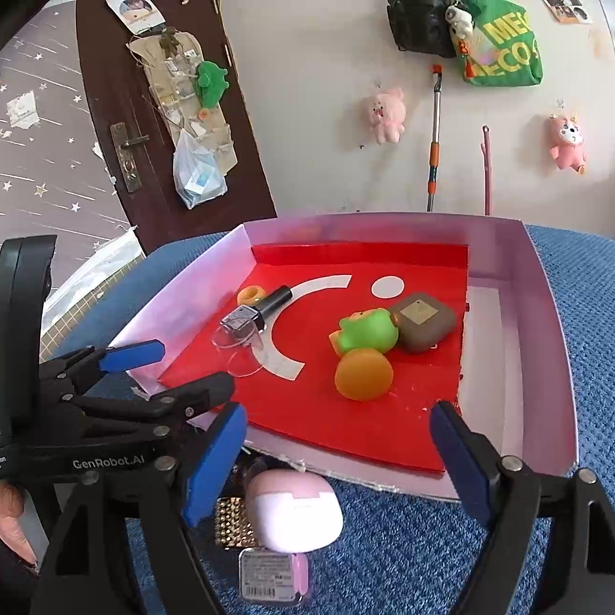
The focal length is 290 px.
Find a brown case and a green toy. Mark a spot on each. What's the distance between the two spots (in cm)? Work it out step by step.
Brown case: at (424, 322), depth: about 20.9 cm
Green toy: at (367, 331), depth: about 19.1 cm
Difference in the image plane: about 4.5 cm
Depth difference = 20.9 - 19.1 = 1.8 cm
Straight-line distance = sqrt(difference in the image plane^2 + depth difference^2) = sqrt(4.5^2 + 1.8^2) = 4.8 cm
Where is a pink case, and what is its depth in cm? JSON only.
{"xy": [294, 511], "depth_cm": 11.5}
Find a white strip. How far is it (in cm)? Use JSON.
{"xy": [507, 379], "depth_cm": 17.9}
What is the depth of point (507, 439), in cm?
14.7
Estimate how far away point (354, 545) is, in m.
0.12
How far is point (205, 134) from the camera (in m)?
0.87
